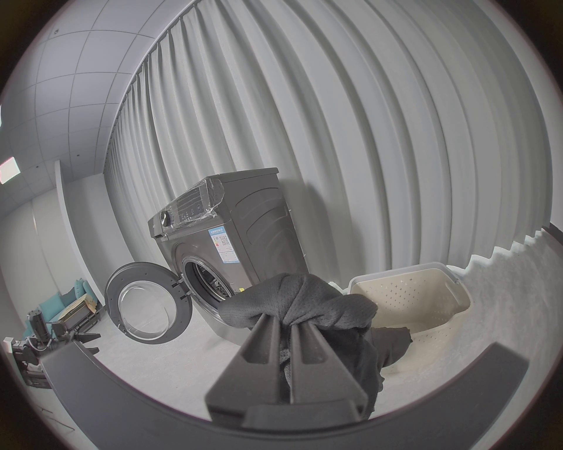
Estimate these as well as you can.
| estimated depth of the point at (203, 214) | 15 inches |
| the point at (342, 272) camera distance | 35 inches |
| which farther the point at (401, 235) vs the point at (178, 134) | the point at (178, 134) |
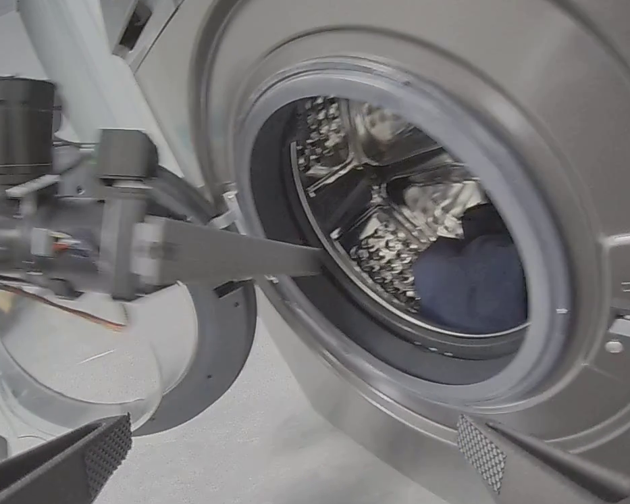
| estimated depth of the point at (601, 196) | 5 inches |
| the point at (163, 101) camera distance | 15 inches |
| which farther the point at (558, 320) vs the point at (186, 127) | the point at (186, 127) |
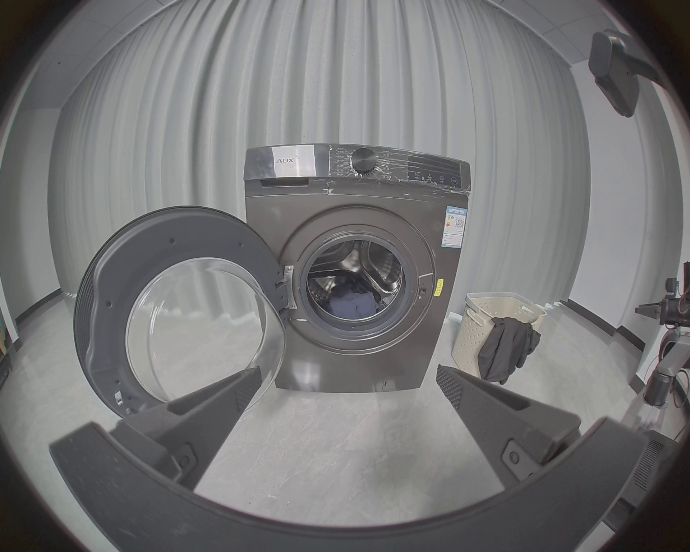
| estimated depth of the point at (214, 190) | 33 inches |
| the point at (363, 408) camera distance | 24 inches |
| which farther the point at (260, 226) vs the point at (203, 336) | the point at (203, 336) |
